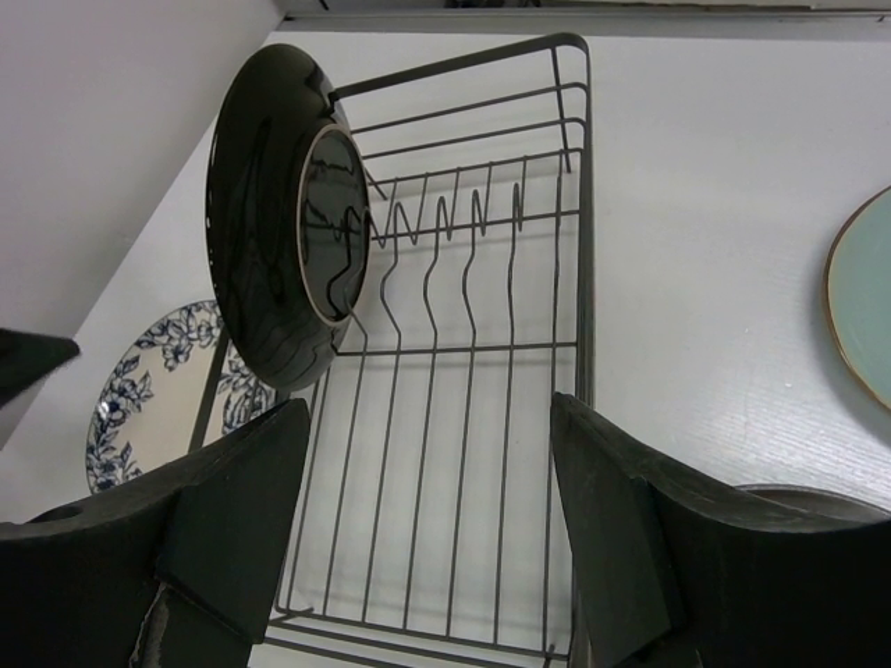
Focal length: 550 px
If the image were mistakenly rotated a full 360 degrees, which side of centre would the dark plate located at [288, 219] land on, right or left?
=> left
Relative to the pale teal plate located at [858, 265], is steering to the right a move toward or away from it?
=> toward
